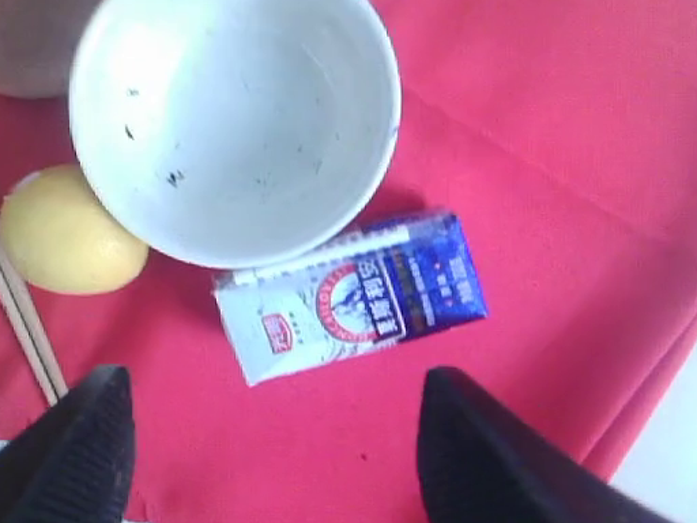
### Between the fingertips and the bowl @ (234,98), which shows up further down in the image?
The fingertips.

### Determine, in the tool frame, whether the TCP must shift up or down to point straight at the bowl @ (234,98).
Up.

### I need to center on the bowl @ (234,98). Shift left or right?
left

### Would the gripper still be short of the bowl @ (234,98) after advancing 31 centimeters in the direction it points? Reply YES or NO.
NO.

